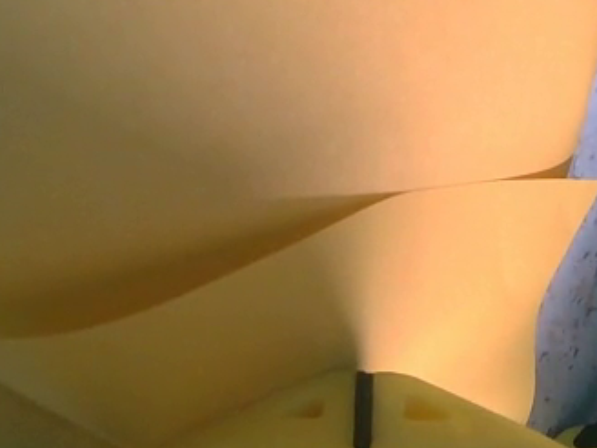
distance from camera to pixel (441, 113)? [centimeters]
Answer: 8.6 cm, roughly.
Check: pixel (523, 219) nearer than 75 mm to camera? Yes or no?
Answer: no
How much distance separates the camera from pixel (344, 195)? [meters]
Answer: Approximately 0.081 m.
